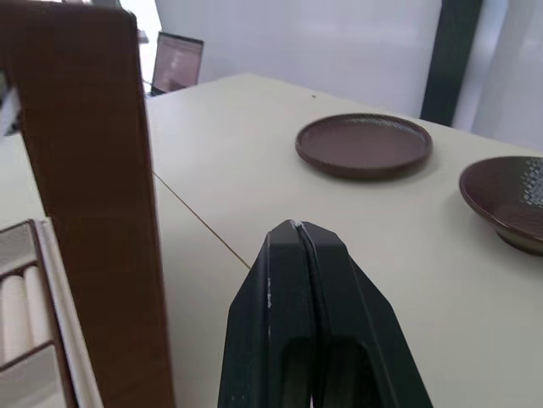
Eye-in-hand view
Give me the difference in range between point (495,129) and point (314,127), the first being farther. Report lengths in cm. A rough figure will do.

From the camera, point (495,129) is more distant than point (314,127) by 10 centimetres.

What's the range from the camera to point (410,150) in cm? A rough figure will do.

From where the picture was taken, point (410,150) is about 41 centimetres away.

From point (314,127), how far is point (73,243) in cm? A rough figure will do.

Measured point to point, point (314,127) and point (73,243) are 41 centimetres apart.

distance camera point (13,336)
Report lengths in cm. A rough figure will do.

The range from the camera to point (13,336) is 19 centimetres.

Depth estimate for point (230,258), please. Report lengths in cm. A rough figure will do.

The distance between the lens and point (230,258) is 30 centimetres.

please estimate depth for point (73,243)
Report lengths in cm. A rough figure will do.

The estimated depth of point (73,243) from the camera is 9 centimetres.

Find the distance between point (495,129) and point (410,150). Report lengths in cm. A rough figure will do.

The segment joining point (495,129) and point (410,150) has a length of 28 centimetres.

